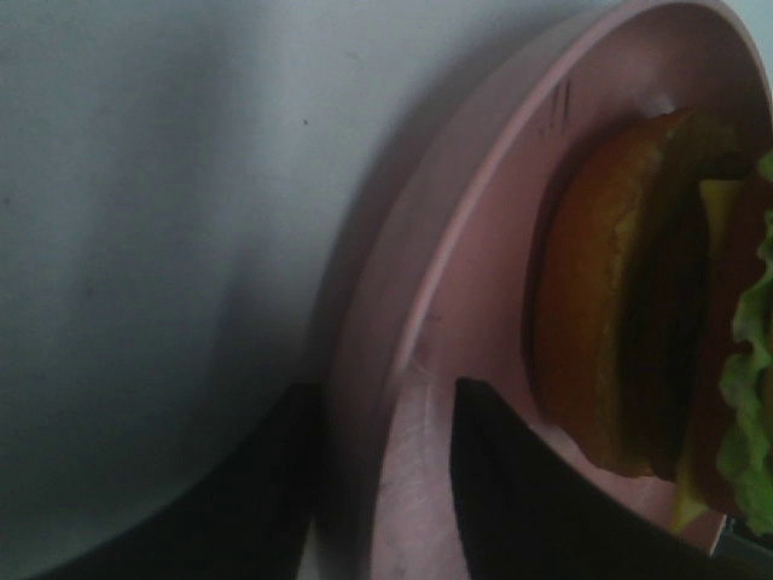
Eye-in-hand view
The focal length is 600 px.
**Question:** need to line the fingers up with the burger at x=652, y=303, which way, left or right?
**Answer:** right

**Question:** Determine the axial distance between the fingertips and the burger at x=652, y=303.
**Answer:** about 1.2 in

